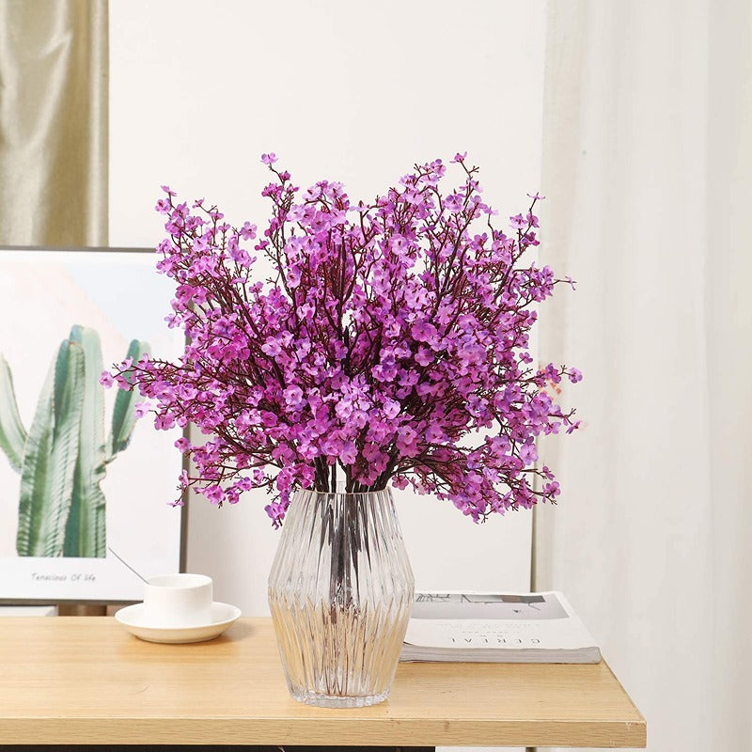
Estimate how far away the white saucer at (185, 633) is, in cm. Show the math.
Opposite edges: (116, 620), (241, 616)
True span ≈ 12.1 cm
Span in pixels = √((241 − 116)² + (620 − 616)²) = 125 px
Focal length ≈ 1920 px
Depth = focal length × true span / span in pixels = 1920 × 12.1 / 125 = 185.9 cm
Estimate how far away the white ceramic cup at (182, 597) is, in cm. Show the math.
Opposite edges: (143, 600), (212, 600)
True span ≈ 6.7 cm
Span in pixels = 212 − 143 = 69 px
Depth = focal length × true span / span in pixels = 1920 × 6.7 / 69 = 186.4 cm
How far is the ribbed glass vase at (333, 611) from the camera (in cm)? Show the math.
Opposite edges: (338, 492), (338, 707)
True span ≈ 18.6 cm
Span in pixels = 707 − 492 = 215 px
Depth = focal length × true span / span in pixels = 1920 × 18.6 / 215 = 166.1 cm
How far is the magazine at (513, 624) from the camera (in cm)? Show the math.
Opposite edges: (401, 650), (600, 650)
True span ≈ 19.2 cm
Span in pixels = 600 − 401 = 199 px
Depth = focal length × true span / span in pixels = 1920 × 19.2 / 199 = 185.2 cm
